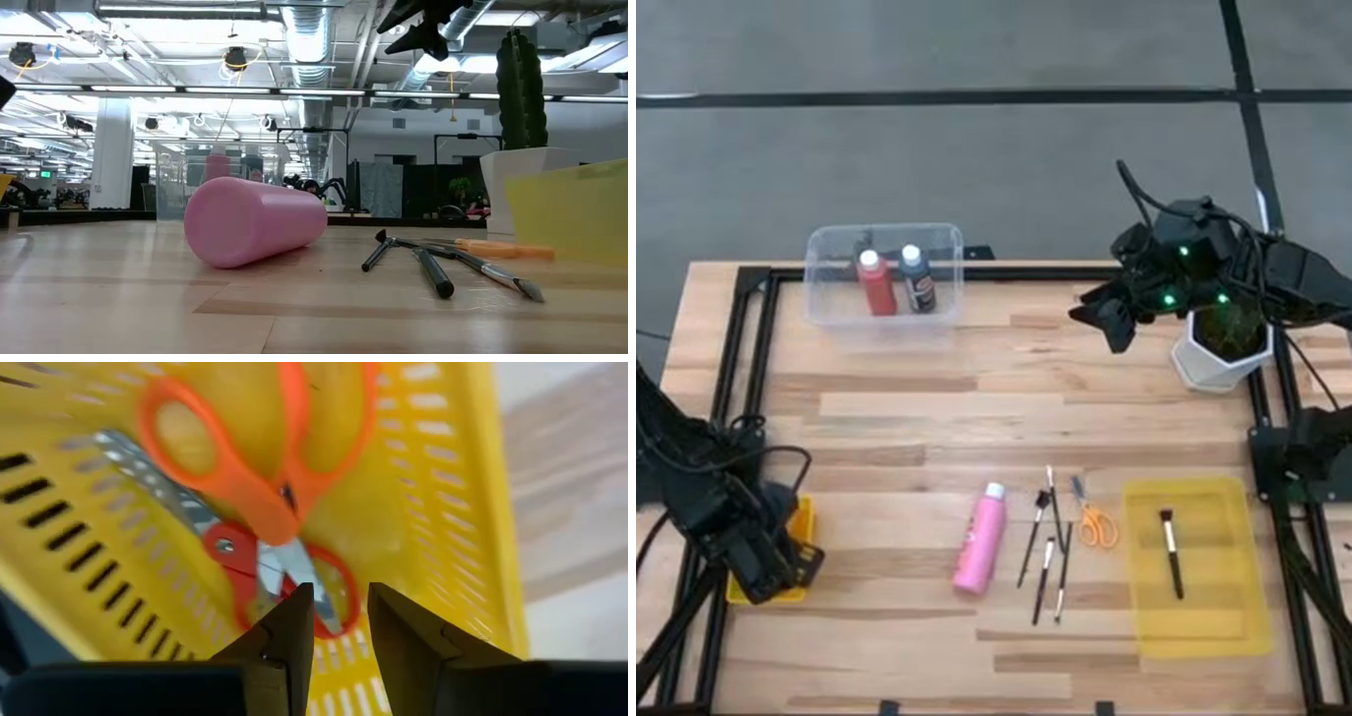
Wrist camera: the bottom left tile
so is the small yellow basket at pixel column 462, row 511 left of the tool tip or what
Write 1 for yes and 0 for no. 0
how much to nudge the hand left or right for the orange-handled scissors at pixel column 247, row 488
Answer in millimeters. 34 millimeters to the left or so.
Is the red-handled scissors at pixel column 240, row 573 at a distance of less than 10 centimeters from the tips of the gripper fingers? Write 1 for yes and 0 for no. 1
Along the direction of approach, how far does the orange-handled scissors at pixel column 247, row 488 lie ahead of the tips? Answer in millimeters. That'd be 17 millimeters.
